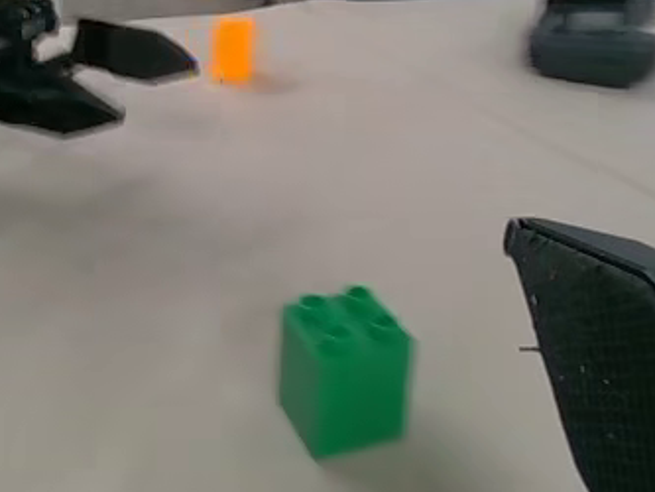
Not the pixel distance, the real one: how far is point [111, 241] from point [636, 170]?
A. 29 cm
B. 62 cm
A.
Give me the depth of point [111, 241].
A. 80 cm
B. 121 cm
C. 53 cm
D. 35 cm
D.
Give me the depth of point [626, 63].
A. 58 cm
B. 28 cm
A.
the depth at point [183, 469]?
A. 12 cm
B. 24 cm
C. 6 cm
B.
